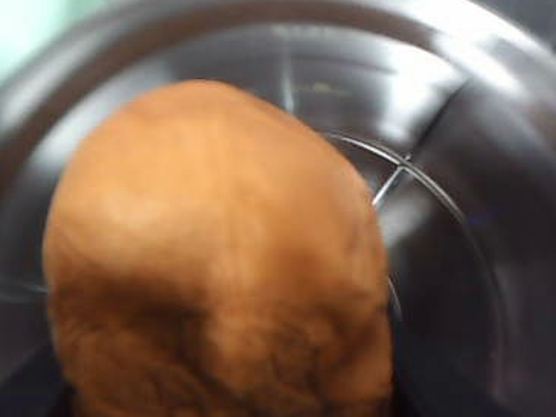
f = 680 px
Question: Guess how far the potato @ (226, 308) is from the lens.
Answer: 79 mm.

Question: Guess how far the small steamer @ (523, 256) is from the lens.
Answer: 146 mm.

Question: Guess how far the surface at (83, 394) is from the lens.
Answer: 86 mm.

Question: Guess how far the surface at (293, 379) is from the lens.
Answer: 82 mm.

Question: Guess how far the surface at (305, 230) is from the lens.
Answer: 82 mm.

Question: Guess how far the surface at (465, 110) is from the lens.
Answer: 138 mm.

